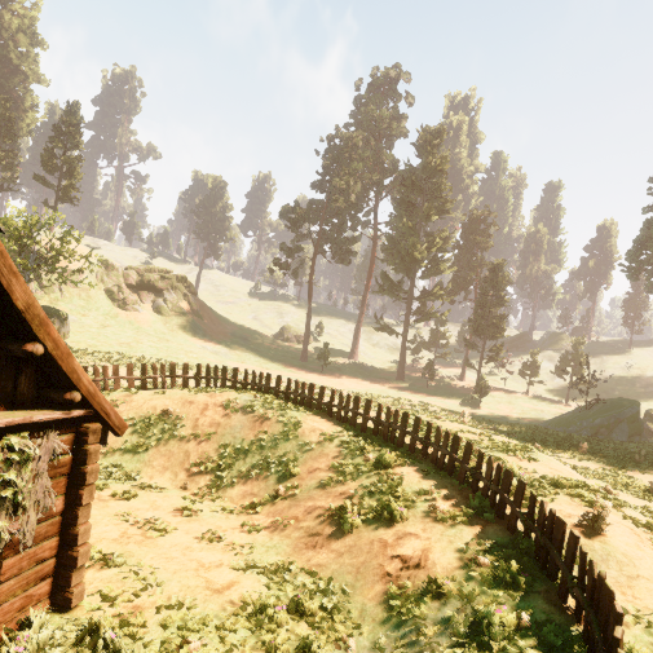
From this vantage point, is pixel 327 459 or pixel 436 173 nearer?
pixel 327 459

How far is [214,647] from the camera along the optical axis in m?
6.68

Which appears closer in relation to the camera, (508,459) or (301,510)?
(301,510)

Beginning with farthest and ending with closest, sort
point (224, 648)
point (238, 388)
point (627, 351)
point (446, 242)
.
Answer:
point (627, 351)
point (446, 242)
point (238, 388)
point (224, 648)

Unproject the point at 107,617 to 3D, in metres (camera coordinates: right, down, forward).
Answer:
(-3.89, 5.20, 7.07)

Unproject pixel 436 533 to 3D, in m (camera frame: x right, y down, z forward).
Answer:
(2.68, 5.05, 9.60)

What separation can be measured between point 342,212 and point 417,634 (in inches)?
2010

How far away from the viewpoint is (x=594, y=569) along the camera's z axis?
5.99 m

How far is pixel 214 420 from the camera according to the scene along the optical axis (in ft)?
56.0

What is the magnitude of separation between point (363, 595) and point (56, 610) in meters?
5.84

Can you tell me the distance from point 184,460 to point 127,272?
43.1 metres

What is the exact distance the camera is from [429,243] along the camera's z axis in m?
54.8

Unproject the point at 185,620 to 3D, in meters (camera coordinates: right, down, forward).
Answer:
(-2.62, 5.47, 7.33)

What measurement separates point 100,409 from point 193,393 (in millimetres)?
11563

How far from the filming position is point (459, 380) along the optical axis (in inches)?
2291

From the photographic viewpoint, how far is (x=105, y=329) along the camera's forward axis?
42769 mm

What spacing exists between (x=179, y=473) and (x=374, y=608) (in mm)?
9446

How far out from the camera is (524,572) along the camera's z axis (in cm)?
767

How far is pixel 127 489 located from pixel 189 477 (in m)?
2.05

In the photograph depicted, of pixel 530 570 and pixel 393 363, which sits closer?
pixel 530 570

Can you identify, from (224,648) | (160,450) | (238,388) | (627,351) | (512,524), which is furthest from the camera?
(627,351)

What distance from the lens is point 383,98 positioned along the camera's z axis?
203ft

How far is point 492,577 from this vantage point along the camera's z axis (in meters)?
7.82
